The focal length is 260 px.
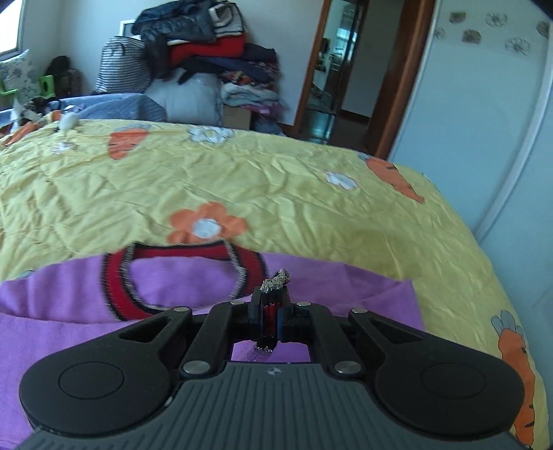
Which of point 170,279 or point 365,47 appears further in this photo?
point 365,47

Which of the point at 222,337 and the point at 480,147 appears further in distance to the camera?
the point at 480,147

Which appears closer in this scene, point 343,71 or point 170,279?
point 170,279

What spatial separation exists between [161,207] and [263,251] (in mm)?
148

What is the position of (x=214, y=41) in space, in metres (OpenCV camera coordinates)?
(-0.379, -1.239, 1.315)

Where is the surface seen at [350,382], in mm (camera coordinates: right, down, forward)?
(19, 37, 53)

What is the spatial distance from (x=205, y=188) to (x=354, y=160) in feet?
1.17

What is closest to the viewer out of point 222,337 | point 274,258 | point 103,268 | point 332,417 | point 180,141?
point 332,417

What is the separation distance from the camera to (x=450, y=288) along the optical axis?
285 mm

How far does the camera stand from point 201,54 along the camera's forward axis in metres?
1.40

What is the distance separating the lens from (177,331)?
7.6cm

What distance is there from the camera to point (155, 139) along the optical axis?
468 millimetres

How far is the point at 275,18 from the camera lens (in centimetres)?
156.7

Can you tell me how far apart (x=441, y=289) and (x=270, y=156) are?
1.225 ft

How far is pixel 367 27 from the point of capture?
2585 mm

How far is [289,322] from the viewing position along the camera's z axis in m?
0.10

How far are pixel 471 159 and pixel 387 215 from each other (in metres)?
0.59

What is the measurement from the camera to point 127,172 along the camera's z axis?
1.192 feet

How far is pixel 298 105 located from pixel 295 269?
219.5cm

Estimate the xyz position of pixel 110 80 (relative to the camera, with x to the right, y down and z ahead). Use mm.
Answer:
(-1096, -1019, 1251)

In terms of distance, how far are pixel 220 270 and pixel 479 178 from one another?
832 mm

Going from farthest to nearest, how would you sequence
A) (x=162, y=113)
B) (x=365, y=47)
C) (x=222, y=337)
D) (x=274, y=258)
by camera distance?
1. (x=365, y=47)
2. (x=162, y=113)
3. (x=274, y=258)
4. (x=222, y=337)

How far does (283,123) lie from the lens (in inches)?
86.78
